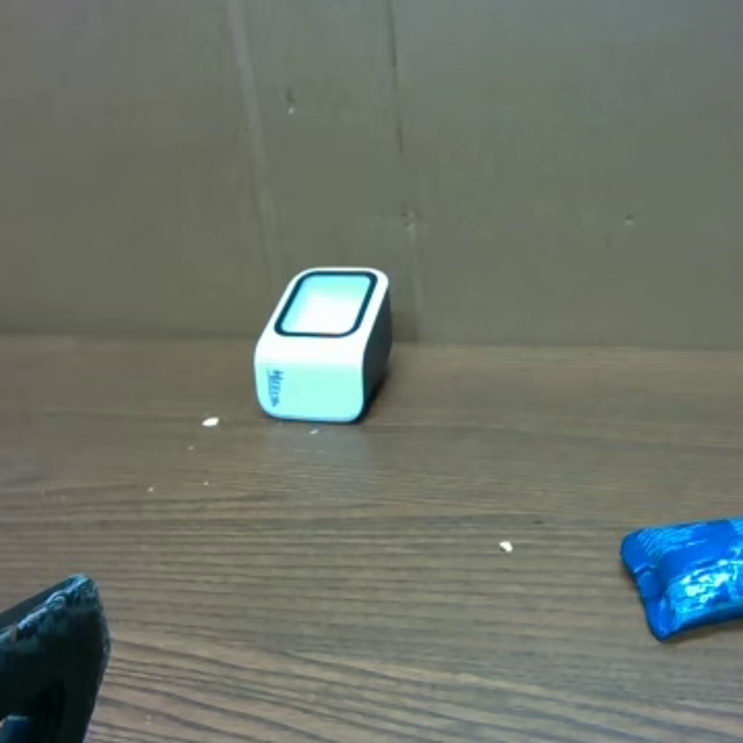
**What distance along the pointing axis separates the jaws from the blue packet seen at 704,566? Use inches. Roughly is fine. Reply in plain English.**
The axial distance from the jaws to the blue packet seen at 704,566 is 7 in.

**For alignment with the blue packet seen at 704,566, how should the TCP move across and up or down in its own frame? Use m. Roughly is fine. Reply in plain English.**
In gripper coordinates, pointing the fingers straight at the blue packet seen at 704,566 calls for a shift of 0.13 m right and 0.15 m down.

